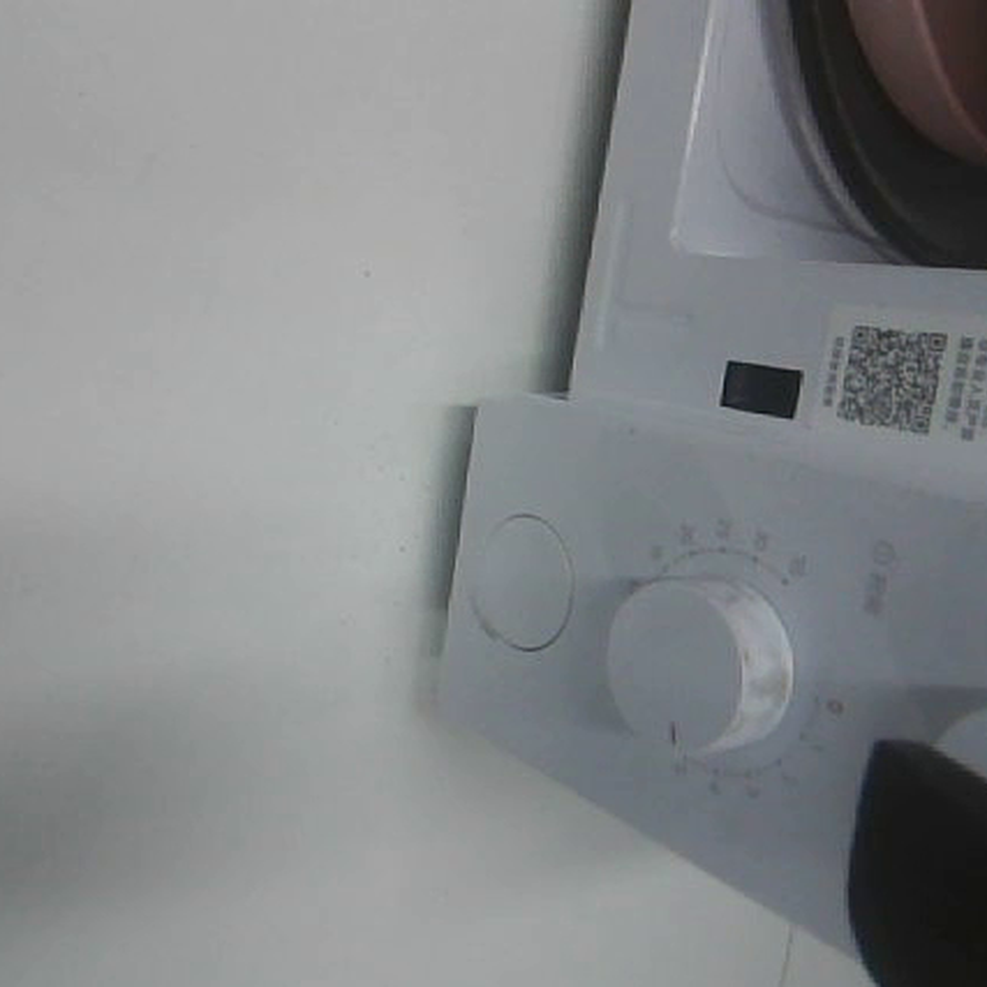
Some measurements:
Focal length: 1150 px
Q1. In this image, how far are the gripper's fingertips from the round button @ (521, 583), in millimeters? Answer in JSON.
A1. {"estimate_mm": 184}

